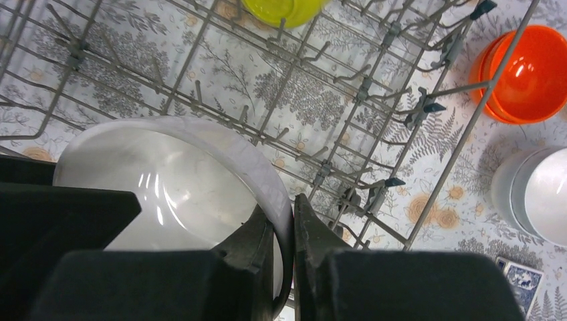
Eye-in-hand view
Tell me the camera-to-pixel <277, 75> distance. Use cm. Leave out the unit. 37.0
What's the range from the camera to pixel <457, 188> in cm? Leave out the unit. 41.1
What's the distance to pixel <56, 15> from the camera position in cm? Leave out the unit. 33.4
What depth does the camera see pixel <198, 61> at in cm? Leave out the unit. 35.8
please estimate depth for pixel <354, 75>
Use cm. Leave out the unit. 35.8
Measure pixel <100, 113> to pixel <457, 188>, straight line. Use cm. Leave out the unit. 47.7
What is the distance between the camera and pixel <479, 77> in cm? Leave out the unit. 34.0
